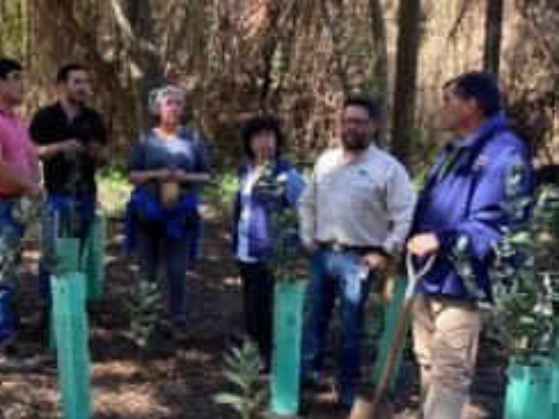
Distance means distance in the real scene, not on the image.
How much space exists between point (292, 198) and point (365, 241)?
2.24 ft

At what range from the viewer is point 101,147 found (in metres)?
5.31

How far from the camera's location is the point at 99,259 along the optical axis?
19.7ft

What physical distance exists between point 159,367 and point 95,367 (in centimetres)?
36

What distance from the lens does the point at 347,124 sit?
14.3 ft

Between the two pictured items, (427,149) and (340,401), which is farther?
(427,149)

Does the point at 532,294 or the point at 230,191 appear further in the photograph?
the point at 230,191

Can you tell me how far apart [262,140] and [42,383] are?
5.77 ft

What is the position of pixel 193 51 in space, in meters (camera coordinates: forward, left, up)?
(12.38, 1.20, 2.15)

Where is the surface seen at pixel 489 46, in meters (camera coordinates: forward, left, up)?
(8.54, -1.82, 1.44)

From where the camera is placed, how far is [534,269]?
3.26 meters

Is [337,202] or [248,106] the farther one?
[248,106]

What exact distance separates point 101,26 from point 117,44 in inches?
10.8

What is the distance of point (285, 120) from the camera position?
13.5 metres

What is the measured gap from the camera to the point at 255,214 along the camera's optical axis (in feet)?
15.8

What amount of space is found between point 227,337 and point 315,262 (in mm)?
1398

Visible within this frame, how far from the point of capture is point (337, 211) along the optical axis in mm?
4446

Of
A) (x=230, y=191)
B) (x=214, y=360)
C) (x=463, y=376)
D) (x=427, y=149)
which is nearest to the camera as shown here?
(x=463, y=376)

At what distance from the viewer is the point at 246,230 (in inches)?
191

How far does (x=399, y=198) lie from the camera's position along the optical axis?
14.3 ft

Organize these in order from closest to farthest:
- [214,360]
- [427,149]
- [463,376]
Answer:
[463,376] < [214,360] < [427,149]

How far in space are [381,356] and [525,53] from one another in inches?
449

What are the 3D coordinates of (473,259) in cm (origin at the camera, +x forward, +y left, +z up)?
(351, -70, -19)
